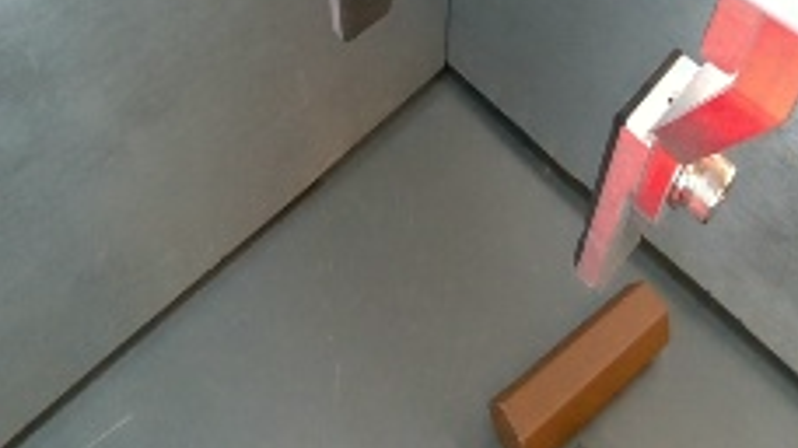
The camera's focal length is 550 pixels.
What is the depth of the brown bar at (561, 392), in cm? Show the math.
Physical span ≈ 10.2 cm
Edge pixels: (504, 442), (664, 306)
Apparent span = √((664 - 504)² + (442 - 306)²) = 210 px
Depth = focal length × physical span / apparent span = 550 × 10.2 / 210 = 26.7 cm
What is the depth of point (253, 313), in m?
0.323
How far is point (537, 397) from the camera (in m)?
0.268
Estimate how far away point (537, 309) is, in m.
0.325
